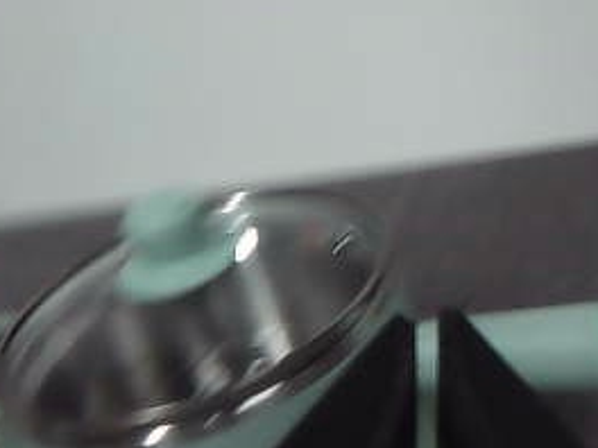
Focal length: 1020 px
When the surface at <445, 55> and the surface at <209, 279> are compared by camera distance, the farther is the surface at <445, 55>.
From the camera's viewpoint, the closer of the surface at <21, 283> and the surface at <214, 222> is the surface at <214, 222>.
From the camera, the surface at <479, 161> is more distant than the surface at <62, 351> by 354 mm.
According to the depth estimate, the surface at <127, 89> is 895 mm from the camera.
